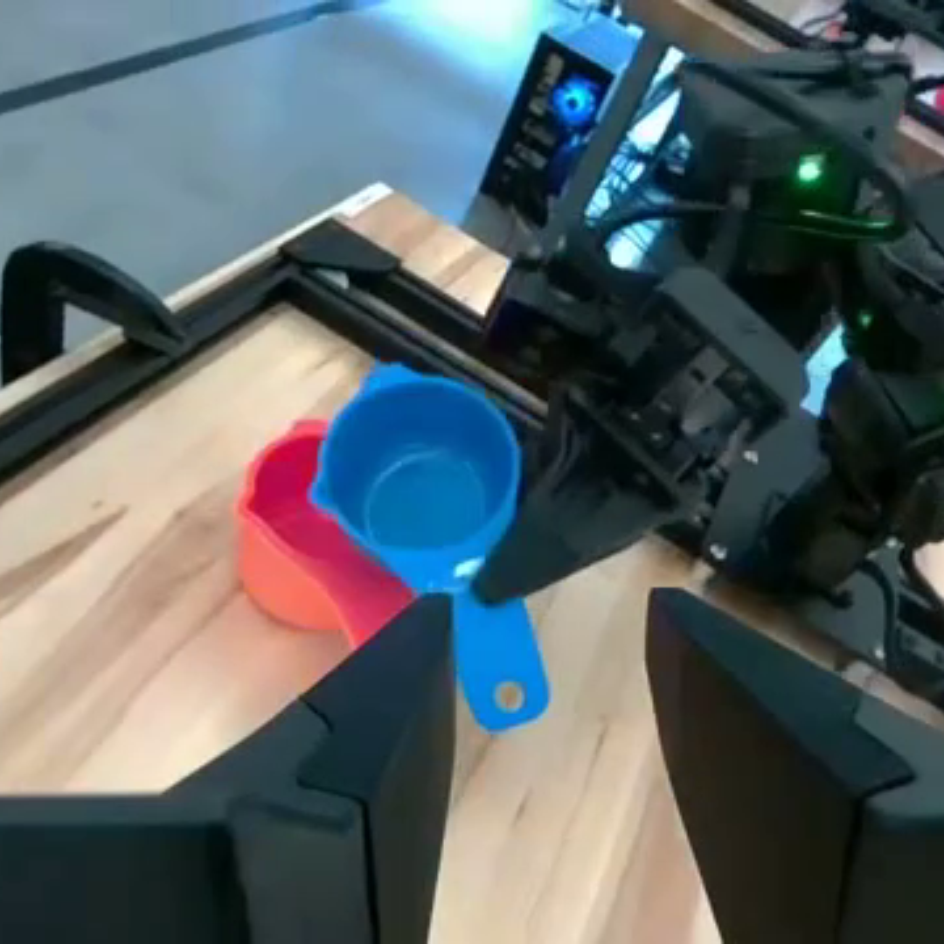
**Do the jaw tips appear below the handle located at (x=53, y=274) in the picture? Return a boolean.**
true

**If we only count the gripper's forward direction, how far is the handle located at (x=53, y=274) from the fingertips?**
about 34.9cm

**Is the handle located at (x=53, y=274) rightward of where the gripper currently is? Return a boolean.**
false

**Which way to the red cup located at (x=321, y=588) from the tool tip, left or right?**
left

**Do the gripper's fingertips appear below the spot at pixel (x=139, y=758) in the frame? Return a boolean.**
false

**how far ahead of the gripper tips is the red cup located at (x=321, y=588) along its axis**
about 22.0cm

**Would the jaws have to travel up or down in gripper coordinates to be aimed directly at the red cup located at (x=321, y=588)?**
down

